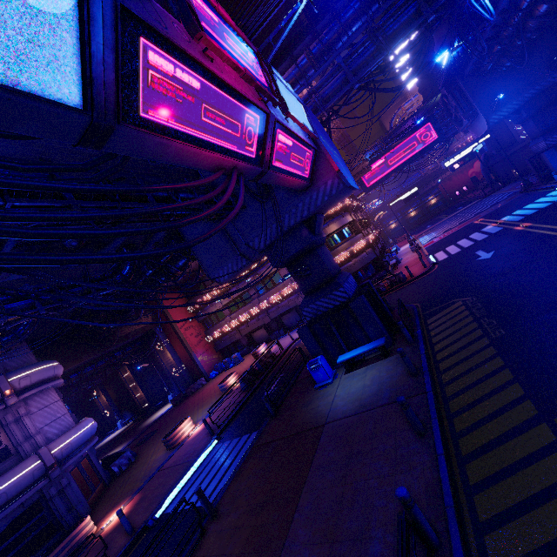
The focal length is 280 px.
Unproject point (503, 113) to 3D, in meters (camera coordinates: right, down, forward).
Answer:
(20.07, -14.71, 24.84)

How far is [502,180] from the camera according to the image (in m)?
43.3

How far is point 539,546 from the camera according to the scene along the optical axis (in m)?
4.23

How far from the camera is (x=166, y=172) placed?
13273 millimetres

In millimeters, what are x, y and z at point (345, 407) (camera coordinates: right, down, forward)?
(2564, 4913, 10586)

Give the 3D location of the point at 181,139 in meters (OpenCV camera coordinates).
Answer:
(-1.77, -2.53, 5.08)

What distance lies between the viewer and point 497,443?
6.09 metres

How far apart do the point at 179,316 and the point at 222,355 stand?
26.1 ft

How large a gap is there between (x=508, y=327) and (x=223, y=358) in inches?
1333

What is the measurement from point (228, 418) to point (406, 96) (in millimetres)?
83003

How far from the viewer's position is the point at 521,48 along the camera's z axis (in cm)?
2002

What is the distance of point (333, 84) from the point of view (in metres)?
19.2

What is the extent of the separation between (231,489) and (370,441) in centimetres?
557

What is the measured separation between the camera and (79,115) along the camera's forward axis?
343 centimetres

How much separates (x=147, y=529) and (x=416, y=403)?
11.8m

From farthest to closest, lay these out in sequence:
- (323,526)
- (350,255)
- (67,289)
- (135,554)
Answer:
(350,255), (67,289), (135,554), (323,526)

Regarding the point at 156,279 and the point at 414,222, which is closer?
the point at 156,279

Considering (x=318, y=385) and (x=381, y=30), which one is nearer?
(x=318, y=385)

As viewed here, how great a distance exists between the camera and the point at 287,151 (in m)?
9.48

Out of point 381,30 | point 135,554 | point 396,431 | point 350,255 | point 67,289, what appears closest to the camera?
point 396,431

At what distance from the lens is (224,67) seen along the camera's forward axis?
6.09m

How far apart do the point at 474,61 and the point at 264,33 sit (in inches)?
694
